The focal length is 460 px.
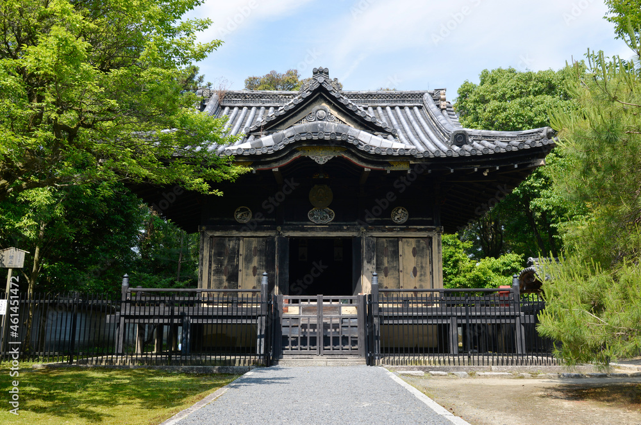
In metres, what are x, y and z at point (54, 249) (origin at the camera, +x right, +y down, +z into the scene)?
(-8.55, 1.17, 14.83)

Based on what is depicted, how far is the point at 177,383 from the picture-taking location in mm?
8039

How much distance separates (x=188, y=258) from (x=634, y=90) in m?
24.6

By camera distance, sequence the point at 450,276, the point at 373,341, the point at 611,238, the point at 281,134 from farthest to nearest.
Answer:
the point at 450,276, the point at 281,134, the point at 373,341, the point at 611,238

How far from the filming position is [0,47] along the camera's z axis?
21.0 ft

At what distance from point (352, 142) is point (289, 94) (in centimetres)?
753

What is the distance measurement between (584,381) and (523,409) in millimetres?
3570

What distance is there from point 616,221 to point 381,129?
25.2 ft

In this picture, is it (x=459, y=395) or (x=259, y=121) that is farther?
(x=259, y=121)

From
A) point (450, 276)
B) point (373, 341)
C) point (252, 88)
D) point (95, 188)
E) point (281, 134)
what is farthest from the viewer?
point (252, 88)

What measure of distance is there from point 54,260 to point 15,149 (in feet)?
36.3

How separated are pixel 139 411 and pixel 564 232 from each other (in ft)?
25.1

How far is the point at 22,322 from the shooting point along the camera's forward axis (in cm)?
976

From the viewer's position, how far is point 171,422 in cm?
487

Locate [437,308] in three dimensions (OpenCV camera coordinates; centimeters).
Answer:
(256, 210, 1010)

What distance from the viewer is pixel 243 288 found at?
1226cm

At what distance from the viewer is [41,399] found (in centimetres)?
642

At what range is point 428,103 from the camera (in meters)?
16.5

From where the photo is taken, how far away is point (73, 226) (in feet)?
47.4

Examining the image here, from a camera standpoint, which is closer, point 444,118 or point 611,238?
point 611,238

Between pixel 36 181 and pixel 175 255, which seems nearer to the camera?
pixel 36 181

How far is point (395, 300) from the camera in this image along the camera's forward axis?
35.5 feet

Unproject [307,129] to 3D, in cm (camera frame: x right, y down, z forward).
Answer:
(-33, -210, 1164)
